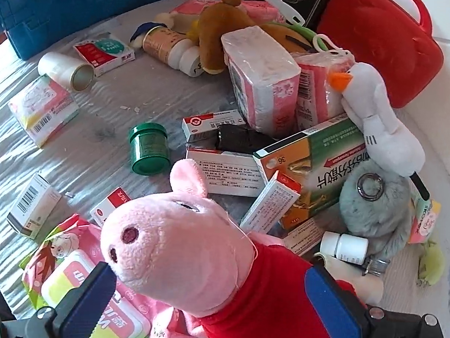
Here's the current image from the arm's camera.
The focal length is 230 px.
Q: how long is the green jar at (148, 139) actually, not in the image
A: 0.054 metres
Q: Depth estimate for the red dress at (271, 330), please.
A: 0.115 metres
